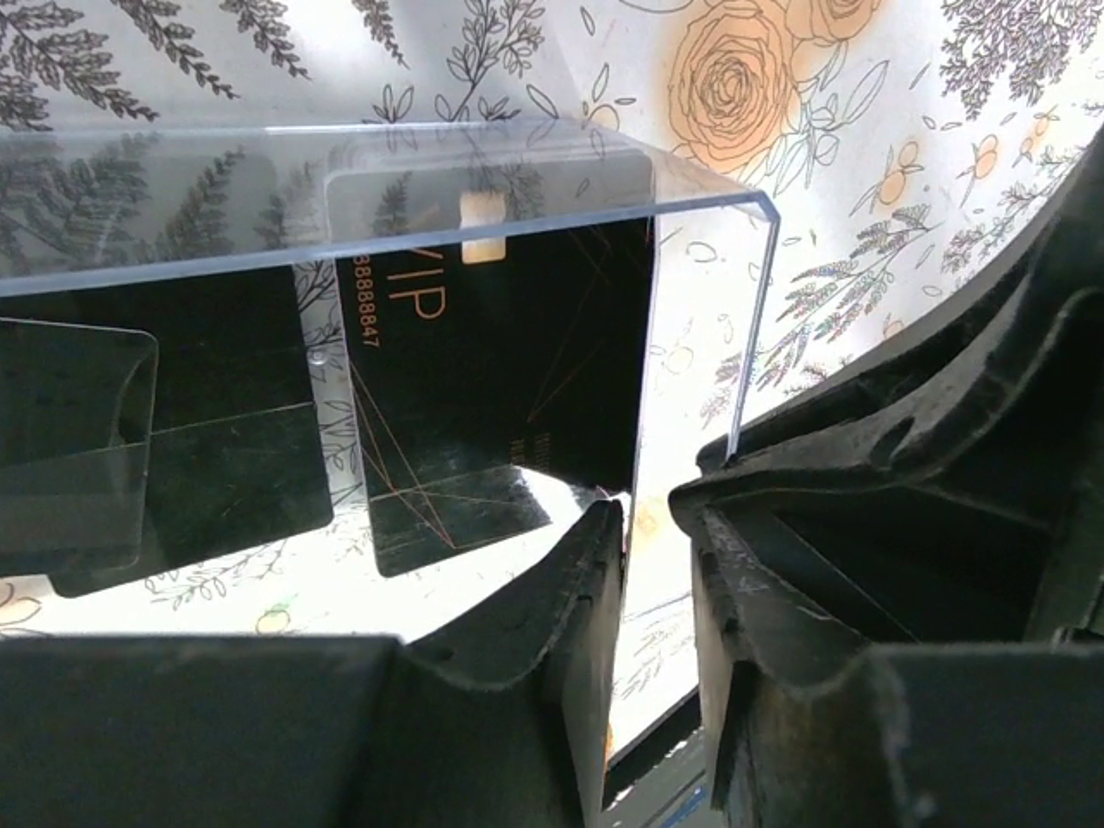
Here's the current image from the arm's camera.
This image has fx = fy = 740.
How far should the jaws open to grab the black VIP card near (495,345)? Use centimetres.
approx. 6 centimetres
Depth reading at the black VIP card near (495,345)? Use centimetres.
approx. 15 centimetres
